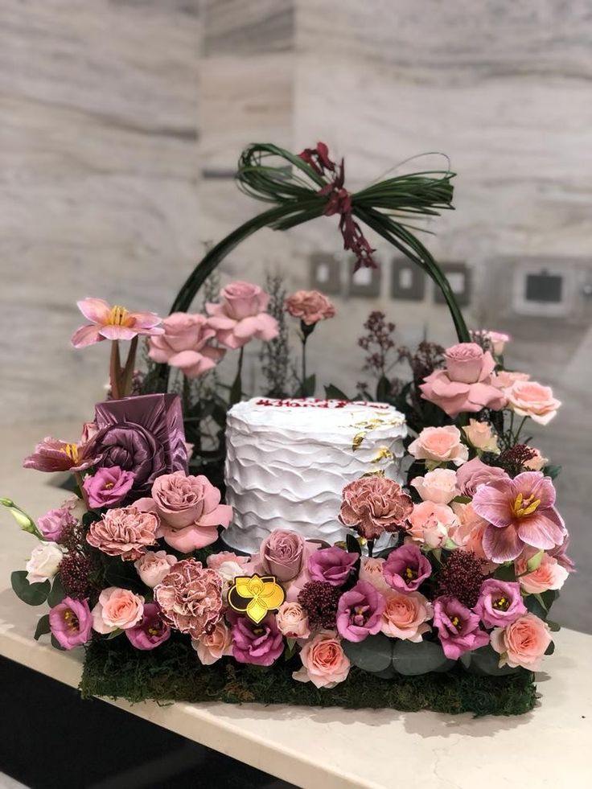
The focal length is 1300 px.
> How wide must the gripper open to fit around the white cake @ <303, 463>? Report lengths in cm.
14.2 centimetres
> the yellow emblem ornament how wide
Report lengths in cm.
4.5 centimetres
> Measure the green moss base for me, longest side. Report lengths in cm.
36.0 centimetres
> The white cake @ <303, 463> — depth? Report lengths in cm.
115.3 centimetres
